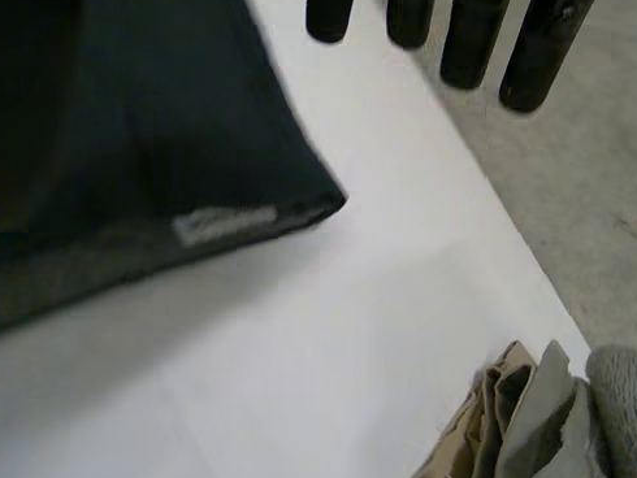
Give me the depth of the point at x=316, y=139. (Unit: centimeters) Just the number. 38.3
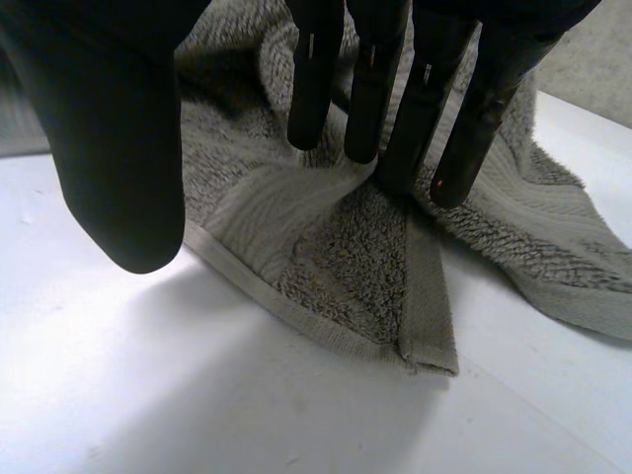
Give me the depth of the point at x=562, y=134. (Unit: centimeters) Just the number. 39.1
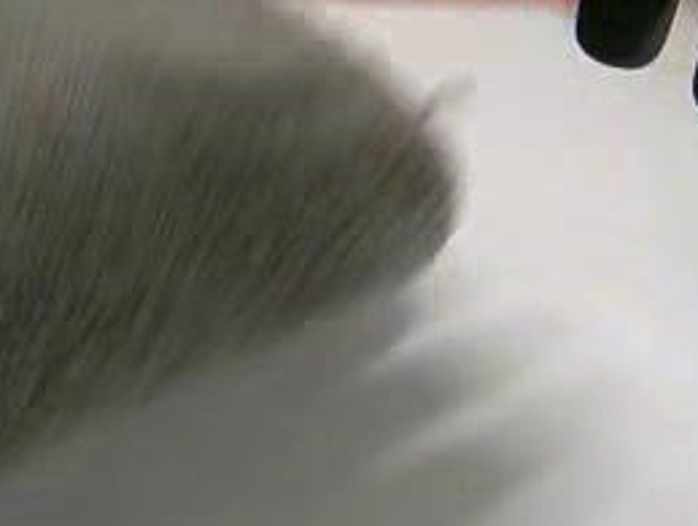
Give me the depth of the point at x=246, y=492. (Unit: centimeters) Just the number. 20.3
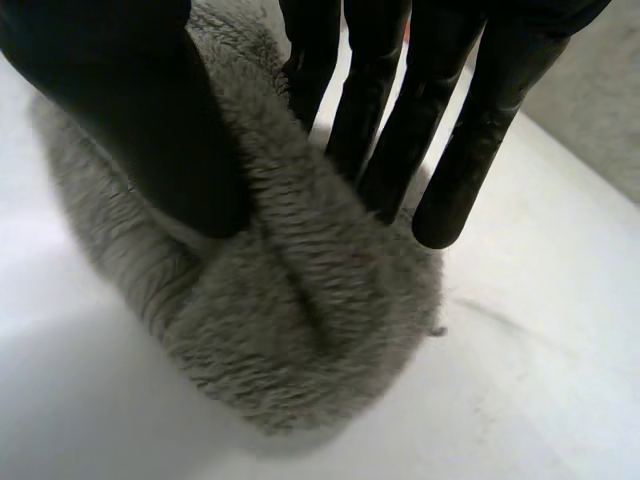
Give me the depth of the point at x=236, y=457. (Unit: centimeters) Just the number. 10.9
